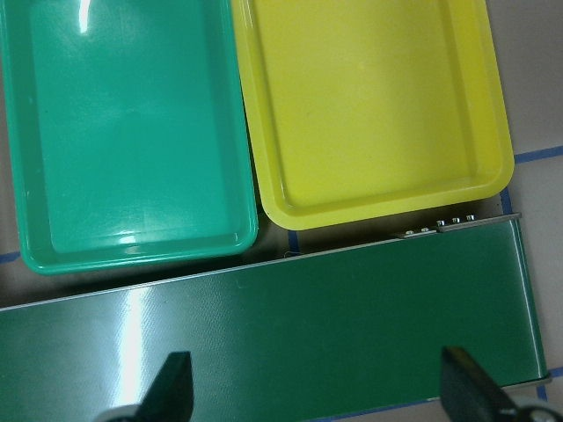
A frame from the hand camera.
pixel column 368, row 363 distance from viewpoint (metres) = 0.38
pixel column 384, row 300 distance from viewpoint (metres) = 0.38
pixel column 435, row 53 distance from viewpoint (metres) = 0.44
pixel column 487, row 396 distance from viewpoint (metres) = 0.11
pixel column 497, row 377 distance from viewpoint (metres) = 0.37
